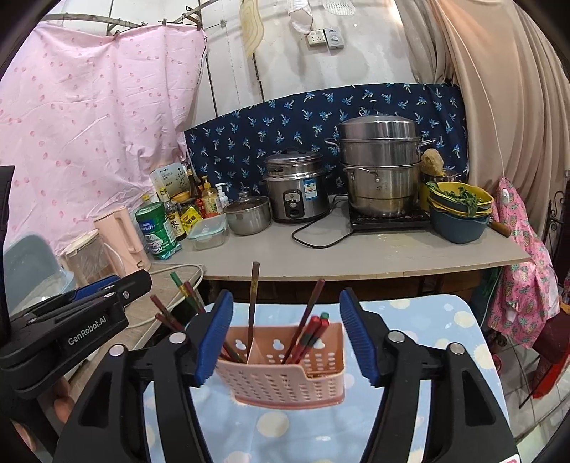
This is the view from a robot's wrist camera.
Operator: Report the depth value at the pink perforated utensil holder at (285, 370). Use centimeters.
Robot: Approx. 22.2 cm
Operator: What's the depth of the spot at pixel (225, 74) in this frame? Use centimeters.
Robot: Approx. 93.6 cm
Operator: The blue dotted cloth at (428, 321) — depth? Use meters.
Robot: Approx. 0.368 m
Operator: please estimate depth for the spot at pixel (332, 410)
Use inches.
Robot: Approx. 10.4 in
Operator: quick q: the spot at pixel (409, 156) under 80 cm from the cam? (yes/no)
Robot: Yes
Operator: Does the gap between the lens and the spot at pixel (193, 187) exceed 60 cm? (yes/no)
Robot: Yes
